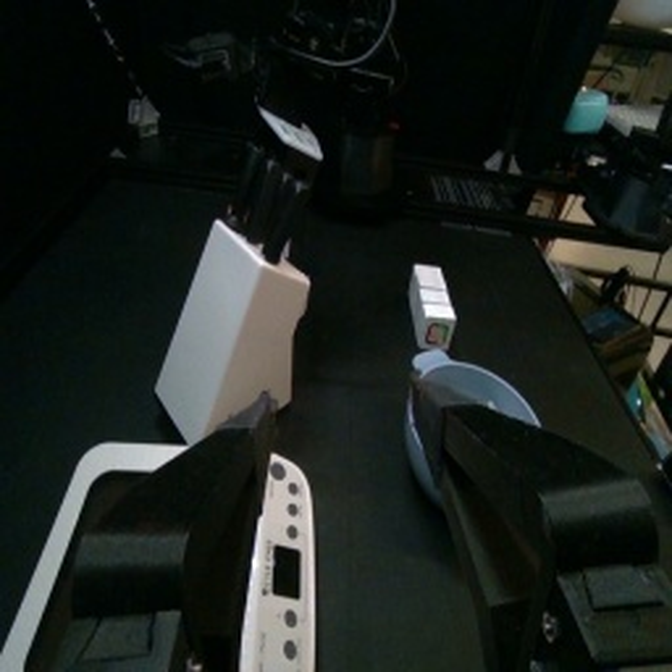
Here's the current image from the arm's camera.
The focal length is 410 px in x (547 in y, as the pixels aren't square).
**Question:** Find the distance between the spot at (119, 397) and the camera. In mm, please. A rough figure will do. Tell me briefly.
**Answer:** Somewhere near 391 mm.

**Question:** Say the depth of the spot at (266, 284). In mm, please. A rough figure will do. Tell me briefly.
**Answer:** 323 mm, roughly.

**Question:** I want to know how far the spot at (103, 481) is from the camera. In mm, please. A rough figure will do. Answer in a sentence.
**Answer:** I'd estimate 311 mm.

